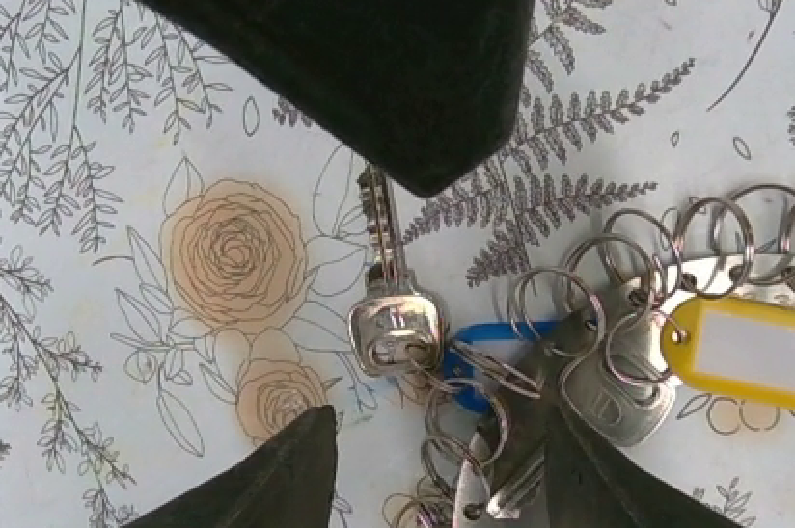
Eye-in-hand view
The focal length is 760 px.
### Which of the yellow-tagged key at (741, 347) or the silver key at (398, 326) does not have the other one to its left, from the camera's view?
The silver key

### Would a coin placed midway between the silver key at (398, 326) and the yellow-tagged key at (741, 347) be on the right of the yellow-tagged key at (741, 347) in the photo?
No

